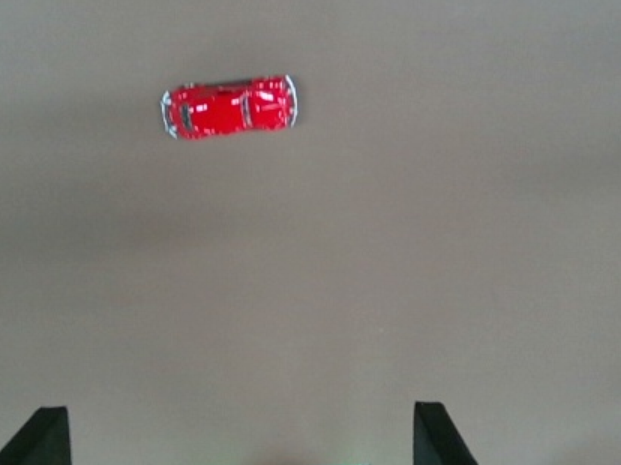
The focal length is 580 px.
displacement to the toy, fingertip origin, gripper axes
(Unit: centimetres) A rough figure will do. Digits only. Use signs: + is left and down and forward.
3, -11, 33
